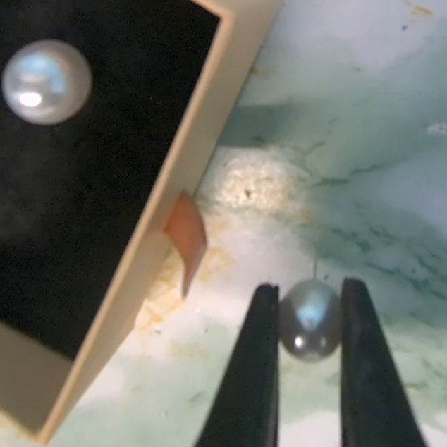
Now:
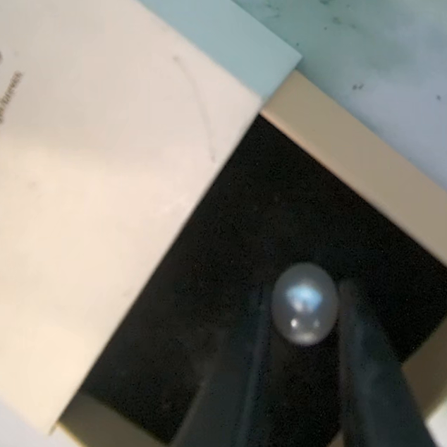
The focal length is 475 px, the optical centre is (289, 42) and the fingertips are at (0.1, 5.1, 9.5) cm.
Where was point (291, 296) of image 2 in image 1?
[22, 68]
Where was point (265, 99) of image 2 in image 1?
out of view
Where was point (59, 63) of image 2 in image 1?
out of view
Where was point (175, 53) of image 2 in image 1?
out of view
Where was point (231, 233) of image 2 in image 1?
out of view
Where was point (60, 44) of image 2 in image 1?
out of view
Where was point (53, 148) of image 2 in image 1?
out of view
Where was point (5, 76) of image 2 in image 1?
out of view
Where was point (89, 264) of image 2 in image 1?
out of view
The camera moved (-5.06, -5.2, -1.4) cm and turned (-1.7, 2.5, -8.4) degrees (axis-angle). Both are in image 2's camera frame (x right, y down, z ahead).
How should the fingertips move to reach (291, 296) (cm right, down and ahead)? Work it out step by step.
Match in image 1: (22, 68)
Lens distortion: small
Without the rotation = (22, 68) rotated by (1.7, -2.5, 8.4) degrees = (-6, 13)
Disparity in x = -6 − 291 = -297 px
Pixels from centre = -6 − 289 = -295 px
Depth = (focal length × move right − pixels from centre × move ahead) ÷ disparity = (475 × (-5.06) − (-295) × (-1.4)) ÷ (-297) = (-2403.5 − 413) ÷ (-297) = -2816.5 ÷ (-297) = 9.5 cm
Right of the camera ≈ 0.0 cm
Down from the camera ≈ 4.7 cm
From the fingertips = (right, down, depth) − fingertips = (0.0, 4.7, 9.5) − (0.1, 5.1, 9.5) = (-0.1, -0.4, 0.0) cm
Between the fingers? yes
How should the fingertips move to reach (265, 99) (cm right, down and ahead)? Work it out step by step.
Match in image 1: out of view, so can't triangulate
Depth ≈ 8.5 cm
Right of the camera = (x − centre x) × depth ÷ focal length = (265 − 289) × 8.5 ÷ 475 = -0.4 cm
Down from the camera = (y − centre y) × depth ÷ focal length = (99 − 42) × 8.5 ÷ 475 = 1.0 cm
From the fingertips = (right, down, depth) − fingertips = (-0.4, 1.0, 8.5) − (0.1, 5.1, 9.5) = (-0.5, -4.1, -1.0) cm
Between the fingers? no
